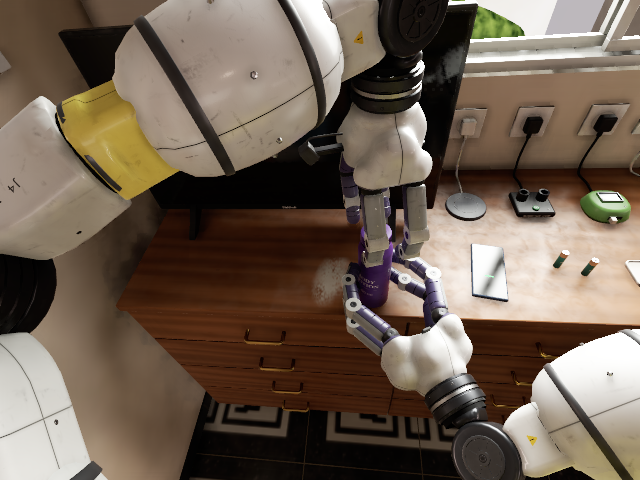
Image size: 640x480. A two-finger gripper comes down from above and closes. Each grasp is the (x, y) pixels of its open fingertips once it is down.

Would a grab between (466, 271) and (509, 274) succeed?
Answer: Yes

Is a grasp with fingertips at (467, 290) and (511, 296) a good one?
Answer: No

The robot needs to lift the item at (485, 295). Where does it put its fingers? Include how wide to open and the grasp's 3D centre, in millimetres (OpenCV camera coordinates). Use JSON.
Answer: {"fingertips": [[466, 267], [509, 274]], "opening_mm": 90, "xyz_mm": [377, 70, 764]}

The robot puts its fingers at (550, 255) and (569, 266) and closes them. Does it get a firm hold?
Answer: Yes

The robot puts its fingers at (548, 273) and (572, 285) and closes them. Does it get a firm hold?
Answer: No

